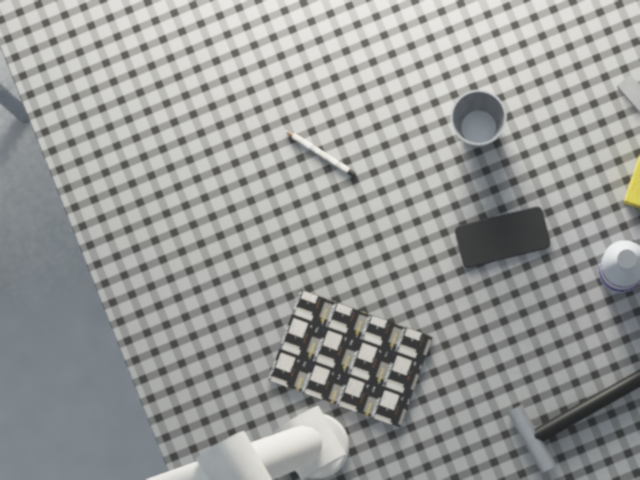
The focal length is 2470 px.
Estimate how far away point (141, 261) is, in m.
4.002
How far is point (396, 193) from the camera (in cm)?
398.7
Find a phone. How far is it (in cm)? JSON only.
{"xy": [502, 237], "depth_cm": 395.9}
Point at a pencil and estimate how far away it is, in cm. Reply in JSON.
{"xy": [322, 154], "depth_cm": 399.3}
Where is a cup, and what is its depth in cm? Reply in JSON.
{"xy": [478, 117], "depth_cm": 398.8}
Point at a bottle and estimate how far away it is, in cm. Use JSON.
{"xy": [620, 267], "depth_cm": 378.1}
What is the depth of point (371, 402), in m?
3.942
